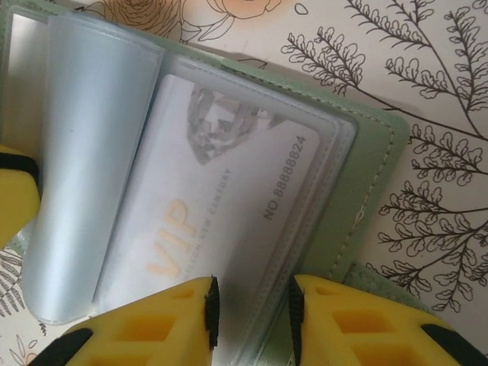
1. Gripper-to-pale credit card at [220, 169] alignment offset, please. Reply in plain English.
To face the pale credit card head-on, the hand should translate 10 mm to the left and 30 mm up.
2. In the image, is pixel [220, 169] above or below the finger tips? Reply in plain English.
Pixel [220, 169] appears above the finger tips in the image.
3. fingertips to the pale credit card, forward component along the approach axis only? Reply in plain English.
The axial distance from the jaws to the pale credit card is 18 mm.
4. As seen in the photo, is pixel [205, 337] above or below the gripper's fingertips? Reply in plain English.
In the photo, pixel [205, 337] is below the gripper's fingertips.
